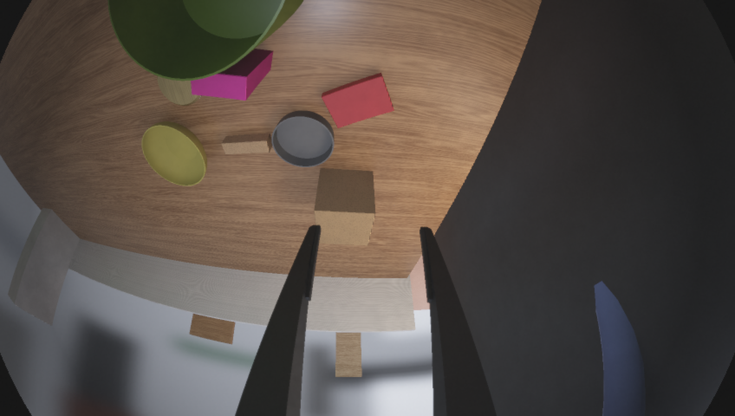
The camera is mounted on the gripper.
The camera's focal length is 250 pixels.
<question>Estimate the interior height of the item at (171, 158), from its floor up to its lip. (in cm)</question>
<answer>~4 cm.</answer>
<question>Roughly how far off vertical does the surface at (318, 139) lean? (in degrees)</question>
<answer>~90 deg.</answer>
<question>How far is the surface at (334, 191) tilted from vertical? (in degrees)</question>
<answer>~0 deg.</answer>
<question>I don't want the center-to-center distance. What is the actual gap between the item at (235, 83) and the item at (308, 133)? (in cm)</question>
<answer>~7 cm.</answer>
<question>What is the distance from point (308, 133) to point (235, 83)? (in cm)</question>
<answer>~17 cm.</answer>
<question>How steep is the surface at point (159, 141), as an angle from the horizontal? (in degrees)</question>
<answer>~28 deg.</answer>
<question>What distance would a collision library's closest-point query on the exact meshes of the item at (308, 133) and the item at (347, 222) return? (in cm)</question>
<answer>~2 cm.</answer>
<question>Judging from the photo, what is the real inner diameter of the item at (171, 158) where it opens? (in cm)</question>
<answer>~14 cm.</answer>
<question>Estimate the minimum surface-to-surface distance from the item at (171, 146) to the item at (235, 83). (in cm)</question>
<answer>~12 cm.</answer>
